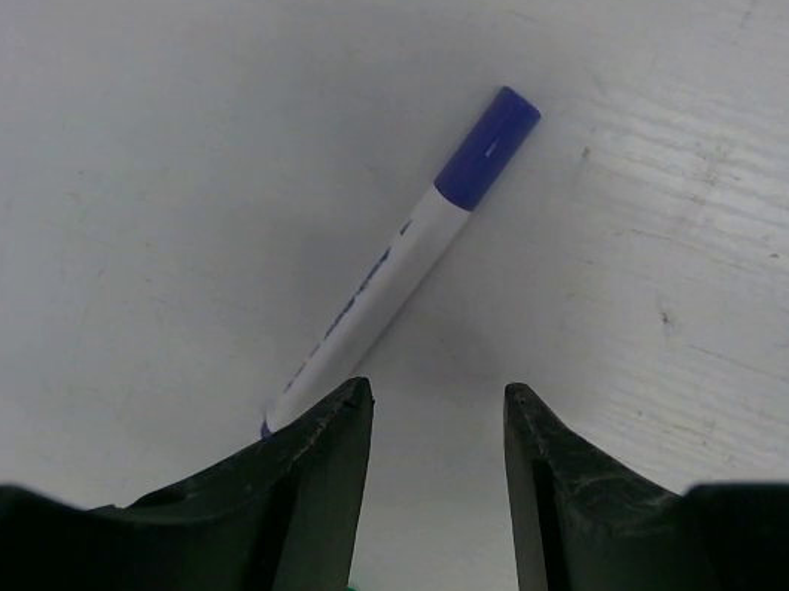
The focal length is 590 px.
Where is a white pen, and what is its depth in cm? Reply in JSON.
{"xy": [508, 119], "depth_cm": 14.3}
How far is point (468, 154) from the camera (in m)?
0.147
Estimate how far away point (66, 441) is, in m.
0.198
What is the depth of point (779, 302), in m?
0.153
